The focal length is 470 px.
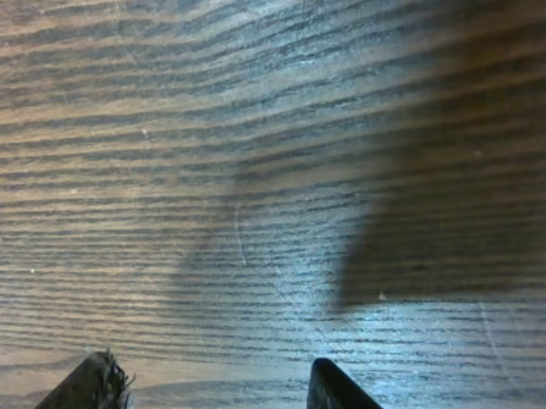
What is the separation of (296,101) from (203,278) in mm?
49

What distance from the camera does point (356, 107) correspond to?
0.296ft

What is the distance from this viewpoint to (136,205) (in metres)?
0.11

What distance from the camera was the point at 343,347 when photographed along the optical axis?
0.372 ft

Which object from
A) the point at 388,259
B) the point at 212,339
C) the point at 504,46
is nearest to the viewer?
the point at 504,46

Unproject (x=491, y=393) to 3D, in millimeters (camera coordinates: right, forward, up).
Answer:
(48, 109, -42)

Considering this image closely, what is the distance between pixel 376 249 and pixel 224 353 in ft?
0.17

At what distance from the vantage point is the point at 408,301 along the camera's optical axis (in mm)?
105

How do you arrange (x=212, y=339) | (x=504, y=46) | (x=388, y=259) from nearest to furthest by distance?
(x=504, y=46) < (x=388, y=259) < (x=212, y=339)

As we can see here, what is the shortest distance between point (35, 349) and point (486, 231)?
0.436ft

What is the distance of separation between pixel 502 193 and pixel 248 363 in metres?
0.07

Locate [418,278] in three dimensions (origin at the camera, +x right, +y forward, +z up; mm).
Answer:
(30, 102, -16)

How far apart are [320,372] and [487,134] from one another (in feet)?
0.17

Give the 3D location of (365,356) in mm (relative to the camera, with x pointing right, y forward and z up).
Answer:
(21, 113, -36)

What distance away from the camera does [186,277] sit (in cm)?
11.6

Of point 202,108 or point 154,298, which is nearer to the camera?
point 202,108

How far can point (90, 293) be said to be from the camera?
126 millimetres

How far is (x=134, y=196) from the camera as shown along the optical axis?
0.360 feet

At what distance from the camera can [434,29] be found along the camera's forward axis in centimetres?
8.2

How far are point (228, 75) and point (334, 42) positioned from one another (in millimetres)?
21

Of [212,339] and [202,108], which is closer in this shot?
[202,108]

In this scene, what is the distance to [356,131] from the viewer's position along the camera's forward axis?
0.302ft

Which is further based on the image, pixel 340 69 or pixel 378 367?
pixel 378 367
